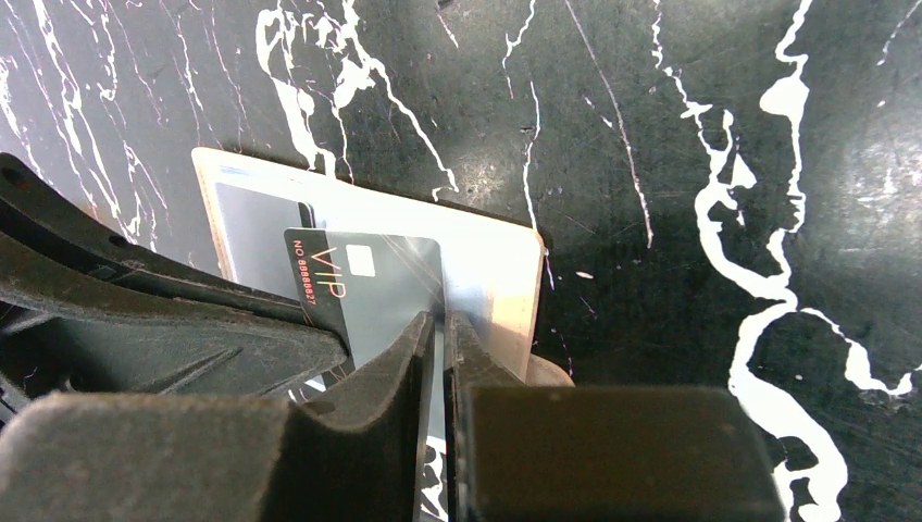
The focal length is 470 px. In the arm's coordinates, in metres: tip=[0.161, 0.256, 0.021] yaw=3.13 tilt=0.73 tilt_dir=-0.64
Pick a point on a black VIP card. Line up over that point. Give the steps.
Black VIP card: pixel (366, 274)
Going straight down, the gripper lands at: (454, 308)
Offset right in the picture ≈ -0.028 m
Offset up in the picture ≈ 0.009 m
Picture right, in the arm's axes = (cos(yaw), sin(yaw)) = (cos(3.13), sin(3.13)) = (-1.000, 0.012)
Picture up, in the arm's axes = (-sin(yaw), cos(yaw)) = (-0.012, -1.000)
Move = offset right × picture right + offset up × picture up = -0.028 × (-1.000, 0.012) + 0.009 × (-0.012, -1.000) = (0.028, -0.009) m
Target = tip + move = (0.161, 0.256) + (0.028, -0.009) = (0.189, 0.247) m
Length of the move = √(0.028² + (-0.009)²) = 0.029 m
Already lined up (within 0.02 m)? 0.029 ≥ 0.02, so no
